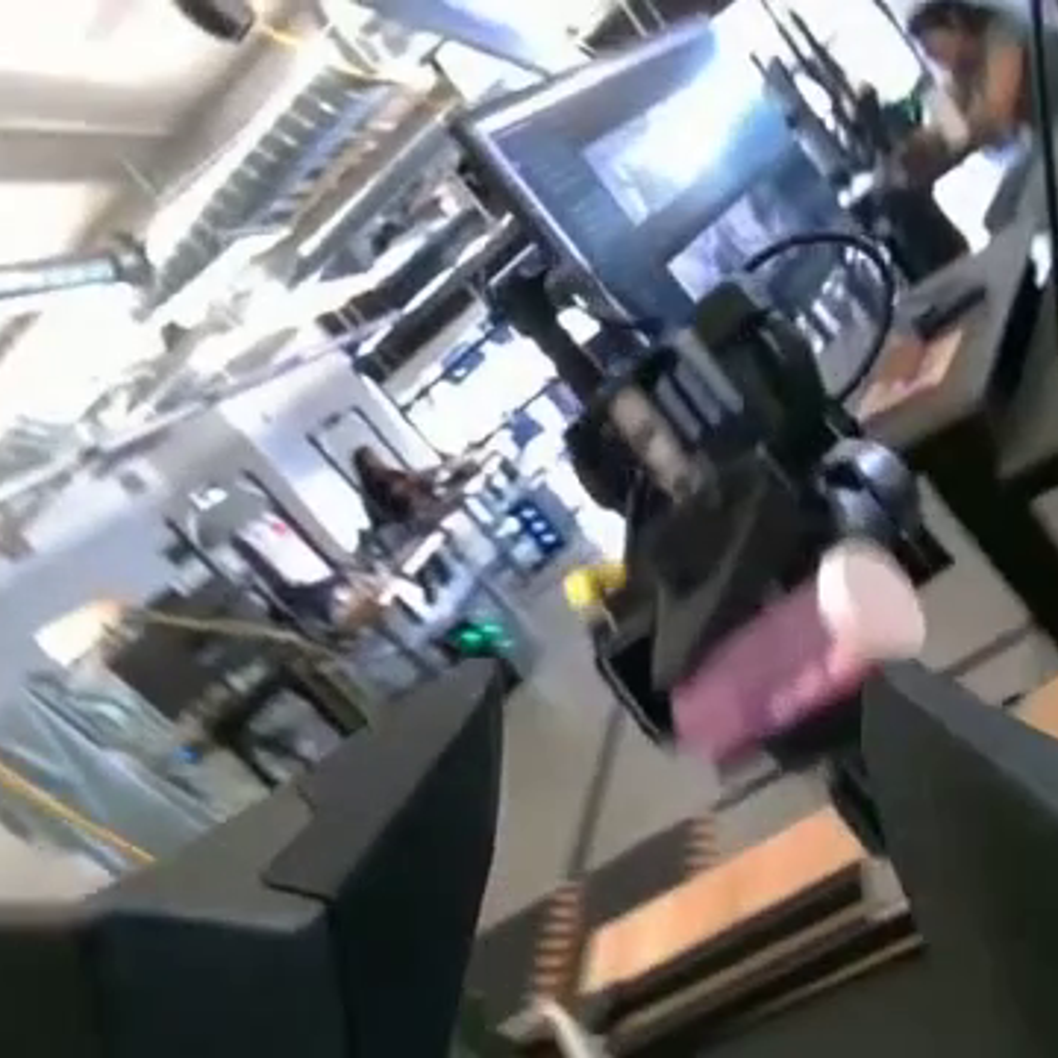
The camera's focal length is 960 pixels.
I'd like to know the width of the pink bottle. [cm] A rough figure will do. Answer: around 3 centimeters
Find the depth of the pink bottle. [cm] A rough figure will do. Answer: around 25 centimeters
